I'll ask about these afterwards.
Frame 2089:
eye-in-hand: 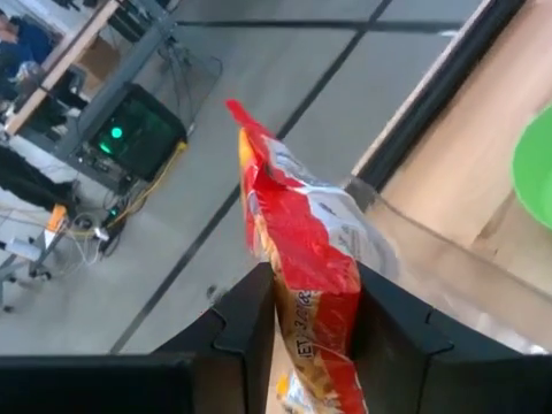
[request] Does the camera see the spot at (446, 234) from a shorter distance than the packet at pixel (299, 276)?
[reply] No.
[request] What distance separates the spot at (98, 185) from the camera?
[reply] 3153 mm.
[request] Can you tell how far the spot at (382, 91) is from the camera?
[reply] 1741 mm.
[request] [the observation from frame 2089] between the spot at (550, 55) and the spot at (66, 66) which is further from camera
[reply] The spot at (66, 66).
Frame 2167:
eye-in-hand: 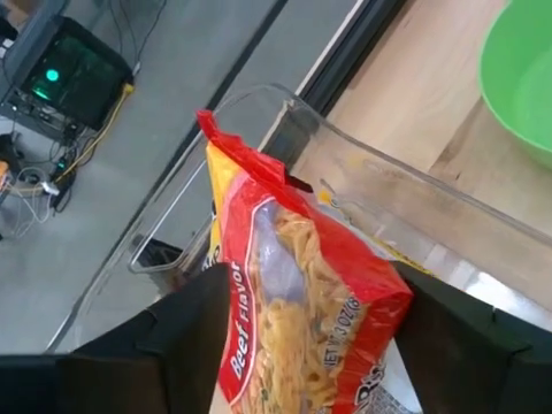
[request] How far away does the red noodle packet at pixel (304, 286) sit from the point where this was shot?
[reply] 90 mm.
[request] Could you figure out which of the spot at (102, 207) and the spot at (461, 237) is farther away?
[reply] The spot at (102, 207).
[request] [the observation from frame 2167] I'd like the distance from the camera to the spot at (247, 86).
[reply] 1807 mm.
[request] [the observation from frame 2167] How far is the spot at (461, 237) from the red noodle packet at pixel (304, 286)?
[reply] 151 mm.
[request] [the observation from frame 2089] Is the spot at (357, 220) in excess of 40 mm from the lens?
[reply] Yes.
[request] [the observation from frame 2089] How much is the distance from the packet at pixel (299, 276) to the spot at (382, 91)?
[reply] 1817 mm.
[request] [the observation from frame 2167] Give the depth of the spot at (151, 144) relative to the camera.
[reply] 2131 mm.
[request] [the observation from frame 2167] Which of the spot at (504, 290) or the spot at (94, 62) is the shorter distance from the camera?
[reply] The spot at (504, 290).
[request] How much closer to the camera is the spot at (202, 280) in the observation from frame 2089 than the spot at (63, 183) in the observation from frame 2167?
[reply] 663 mm.
